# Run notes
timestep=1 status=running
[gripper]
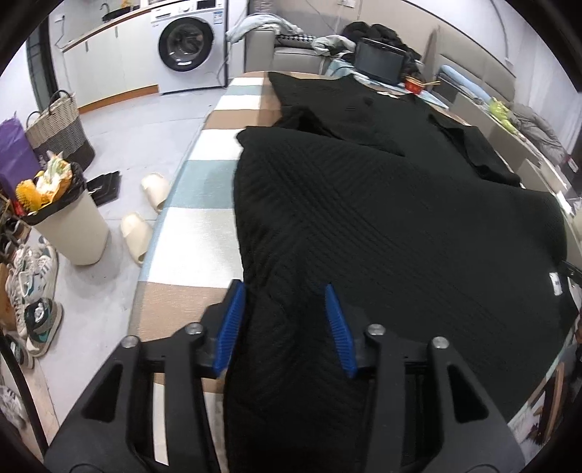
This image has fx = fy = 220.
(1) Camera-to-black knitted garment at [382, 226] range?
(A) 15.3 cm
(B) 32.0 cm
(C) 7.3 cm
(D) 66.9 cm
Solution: (A) 15.3 cm
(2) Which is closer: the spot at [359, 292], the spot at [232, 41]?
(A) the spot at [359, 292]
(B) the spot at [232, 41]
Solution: (A) the spot at [359, 292]
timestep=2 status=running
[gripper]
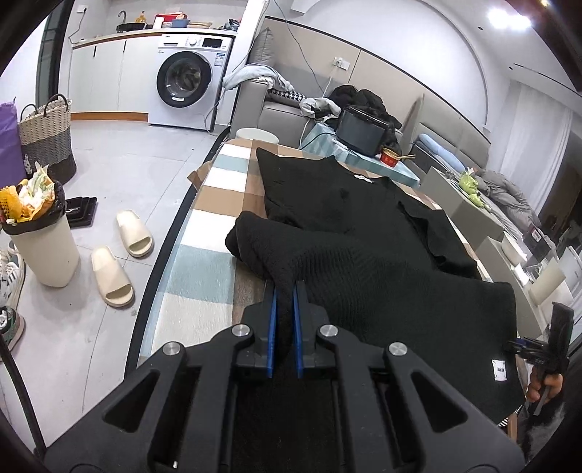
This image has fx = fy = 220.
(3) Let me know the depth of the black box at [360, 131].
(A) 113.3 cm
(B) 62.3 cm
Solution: (A) 113.3 cm
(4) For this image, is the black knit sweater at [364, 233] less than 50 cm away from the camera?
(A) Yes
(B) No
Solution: (A) Yes
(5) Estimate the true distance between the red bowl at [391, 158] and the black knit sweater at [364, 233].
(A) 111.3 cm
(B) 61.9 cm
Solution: (A) 111.3 cm
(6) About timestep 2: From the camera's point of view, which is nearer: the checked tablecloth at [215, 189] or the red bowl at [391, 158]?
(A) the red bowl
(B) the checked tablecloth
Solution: (B) the checked tablecloth
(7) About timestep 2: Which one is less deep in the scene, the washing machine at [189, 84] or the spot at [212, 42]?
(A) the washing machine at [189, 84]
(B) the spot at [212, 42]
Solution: (B) the spot at [212, 42]
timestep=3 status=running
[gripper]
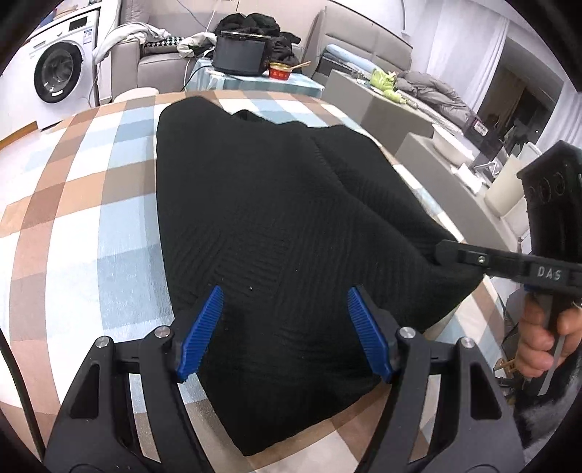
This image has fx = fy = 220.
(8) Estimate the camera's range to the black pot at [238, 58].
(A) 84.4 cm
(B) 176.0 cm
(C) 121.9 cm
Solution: (A) 84.4 cm
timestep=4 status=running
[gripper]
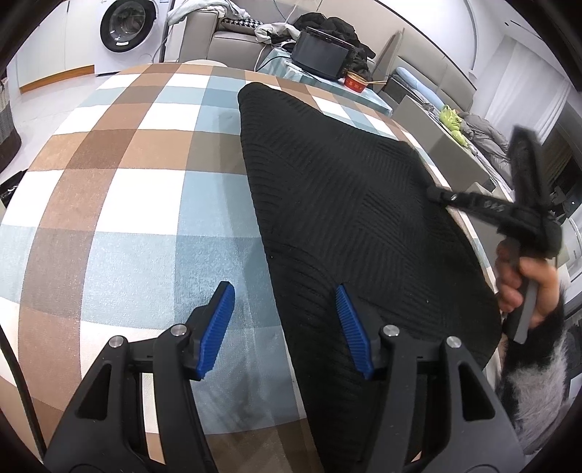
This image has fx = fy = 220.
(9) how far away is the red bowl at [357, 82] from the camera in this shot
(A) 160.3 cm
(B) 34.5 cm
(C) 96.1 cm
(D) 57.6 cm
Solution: (C) 96.1 cm
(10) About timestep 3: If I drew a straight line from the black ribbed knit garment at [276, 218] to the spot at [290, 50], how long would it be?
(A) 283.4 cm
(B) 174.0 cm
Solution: (B) 174.0 cm
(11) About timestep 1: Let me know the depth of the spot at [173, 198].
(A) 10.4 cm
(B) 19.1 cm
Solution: (B) 19.1 cm
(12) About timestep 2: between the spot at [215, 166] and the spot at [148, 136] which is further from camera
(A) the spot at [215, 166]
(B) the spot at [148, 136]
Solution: (B) the spot at [148, 136]
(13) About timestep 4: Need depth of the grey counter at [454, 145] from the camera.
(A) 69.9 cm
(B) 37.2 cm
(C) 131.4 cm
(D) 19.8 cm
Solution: (A) 69.9 cm
